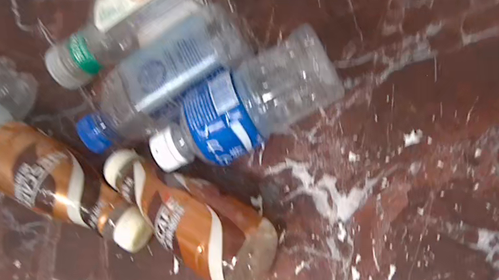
For my lab report, what is the width of the blue-labelled bottle near <283, 86> (millimeters)? No need to be exact.
Answer: 62 millimetres.
Tell me how wide the blue label near <218, 121> is. I need it in millimeters. No need to be exact.
Answer: 45 millimetres.
Please tell me how long the blue-labelled bottle near <283, 86> is. I need it in millimeters. No need to be exact.
Answer: 159 millimetres.
Range to the blue-labelled bottle near <283, 86> (millimeters)? No need to be exact.
Answer: 332 millimetres.
